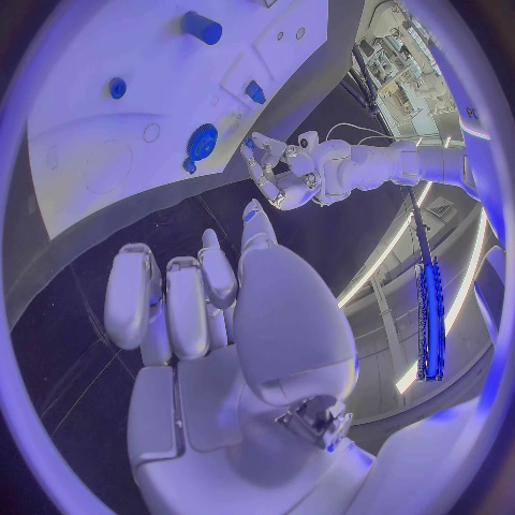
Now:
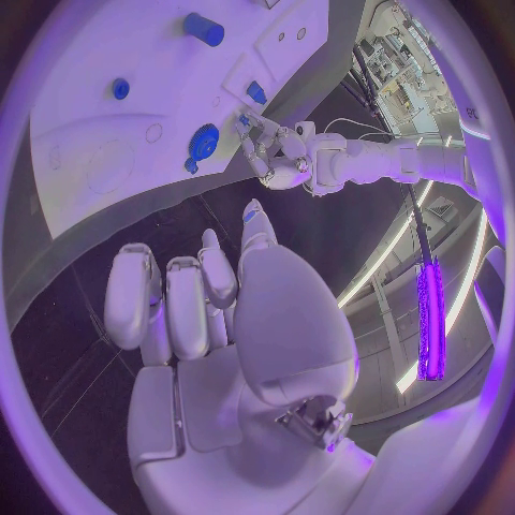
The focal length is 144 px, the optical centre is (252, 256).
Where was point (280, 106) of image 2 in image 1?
[279, 106]
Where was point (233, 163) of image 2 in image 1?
[232, 163]
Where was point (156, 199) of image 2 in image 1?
[154, 199]
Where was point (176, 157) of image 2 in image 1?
[174, 156]
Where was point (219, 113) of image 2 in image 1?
[218, 112]
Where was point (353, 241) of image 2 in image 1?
[352, 242]
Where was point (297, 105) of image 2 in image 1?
[297, 105]
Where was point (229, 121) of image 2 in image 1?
[227, 121]
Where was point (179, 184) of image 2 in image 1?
[178, 183]
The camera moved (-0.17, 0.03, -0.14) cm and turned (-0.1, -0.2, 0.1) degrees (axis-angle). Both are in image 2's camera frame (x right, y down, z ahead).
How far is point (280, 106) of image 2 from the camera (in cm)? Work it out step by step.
Match in image 1: (279, 106)
Lens distortion: too large to triangulate
Depth ≈ 31.5 cm
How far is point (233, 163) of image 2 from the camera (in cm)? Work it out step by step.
Match in image 1: (232, 163)
Lens distortion: too large to triangulate
Depth ≈ 40.1 cm
